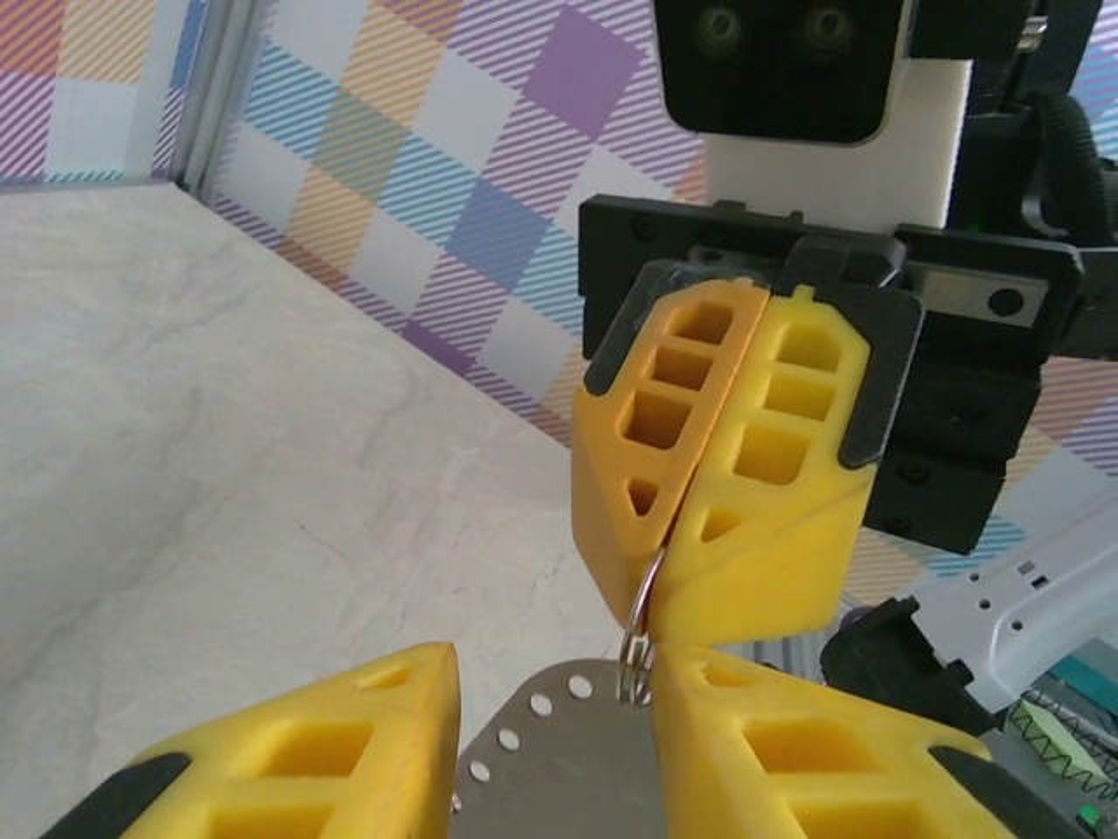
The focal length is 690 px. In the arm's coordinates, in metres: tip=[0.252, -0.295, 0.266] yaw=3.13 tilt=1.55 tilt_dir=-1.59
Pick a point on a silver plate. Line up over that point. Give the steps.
Silver plate: pixel (580, 778)
Spot straight below the gripper: (478, 781)
Error right in the picture ≈ 0.014 m
Error up in the picture ≈ 0.001 m
Picture right, in the arm's axes = (cos(yaw), sin(yaw)) = (cos(3.13), sin(3.13)) = (-1.000, 0.012)
Picture up, in the arm's axes = (-sin(yaw), cos(yaw)) = (-0.012, -1.000)
Move = error right × picture right + error up × picture up = 0.014 × (-1.000, 0.012) + 0.001 × (-0.012, -1.000) = (-0.014, -0.001) m
Target = tip + move = (0.252, -0.295) + (-0.014, -0.001) = (0.238, -0.296) m
Distance to move = √((-0.014)² + (-0.001)²) = 0.014 m
Lined up before the move (within 0.02 m)? 0.014 < 0.02, so yes
